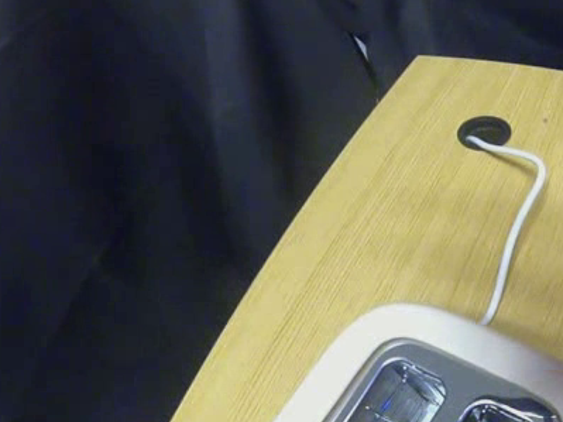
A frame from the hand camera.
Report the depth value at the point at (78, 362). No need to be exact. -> 70 centimetres
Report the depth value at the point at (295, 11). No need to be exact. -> 78 centimetres
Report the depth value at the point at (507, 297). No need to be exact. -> 33 centimetres
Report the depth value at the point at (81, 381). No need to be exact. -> 70 centimetres
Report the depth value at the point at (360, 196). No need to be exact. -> 48 centimetres
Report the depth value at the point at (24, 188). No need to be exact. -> 63 centimetres
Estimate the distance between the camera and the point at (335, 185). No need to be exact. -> 51 centimetres
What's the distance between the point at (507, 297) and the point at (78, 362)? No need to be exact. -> 68 centimetres
